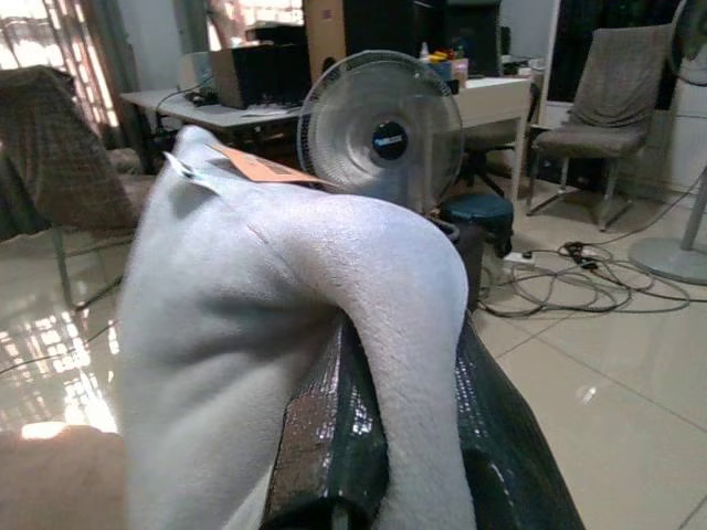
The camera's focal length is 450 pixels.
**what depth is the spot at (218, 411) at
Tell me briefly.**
Its depth is about 10.8 centimeters.

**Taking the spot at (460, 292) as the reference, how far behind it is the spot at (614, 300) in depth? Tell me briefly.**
138.1 centimeters behind.

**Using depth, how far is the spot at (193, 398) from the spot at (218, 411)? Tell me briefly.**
Roughly 1.1 centimeters in a straight line.

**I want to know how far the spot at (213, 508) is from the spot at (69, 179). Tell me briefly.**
roughly 145.3 centimeters

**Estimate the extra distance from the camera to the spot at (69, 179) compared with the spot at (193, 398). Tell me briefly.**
The spot at (69, 179) is farther by 116.4 centimeters.

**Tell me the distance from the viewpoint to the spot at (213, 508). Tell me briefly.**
About 9.9 centimeters.

